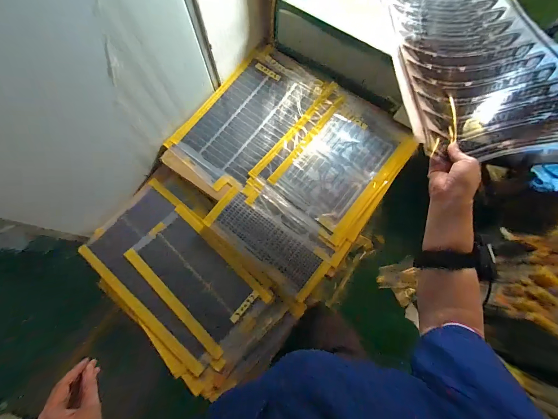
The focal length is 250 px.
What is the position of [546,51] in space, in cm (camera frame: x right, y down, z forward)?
(50.6, -29.8, 48.1)

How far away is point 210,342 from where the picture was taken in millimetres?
760

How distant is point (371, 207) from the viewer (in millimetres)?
825

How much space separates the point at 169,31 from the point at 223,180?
1.379 feet

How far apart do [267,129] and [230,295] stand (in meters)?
0.569

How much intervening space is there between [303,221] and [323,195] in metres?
0.113

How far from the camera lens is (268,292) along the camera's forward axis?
79.4 cm

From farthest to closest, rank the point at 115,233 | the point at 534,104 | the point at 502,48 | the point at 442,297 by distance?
1. the point at 115,233
2. the point at 502,48
3. the point at 534,104
4. the point at 442,297

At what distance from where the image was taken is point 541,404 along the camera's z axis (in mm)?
731

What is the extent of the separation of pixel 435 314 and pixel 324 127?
679mm

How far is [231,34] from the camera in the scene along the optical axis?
830 mm

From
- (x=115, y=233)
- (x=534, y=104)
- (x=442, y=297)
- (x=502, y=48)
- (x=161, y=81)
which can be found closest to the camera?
(x=442, y=297)

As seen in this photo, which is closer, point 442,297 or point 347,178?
point 442,297

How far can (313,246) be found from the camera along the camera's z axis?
78.5 cm

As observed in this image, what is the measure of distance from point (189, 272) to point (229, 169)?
35.6cm

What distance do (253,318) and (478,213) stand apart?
1470mm

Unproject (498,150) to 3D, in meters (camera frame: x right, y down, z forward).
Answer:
(0.348, -0.094, 0.404)

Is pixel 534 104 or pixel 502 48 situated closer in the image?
pixel 534 104

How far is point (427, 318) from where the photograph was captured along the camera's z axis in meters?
0.388

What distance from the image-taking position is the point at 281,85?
94.1 centimetres

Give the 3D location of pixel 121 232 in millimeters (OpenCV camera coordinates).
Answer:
(-523, 75, 848)

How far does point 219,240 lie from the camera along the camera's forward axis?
0.811 meters

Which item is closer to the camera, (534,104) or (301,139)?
(534,104)
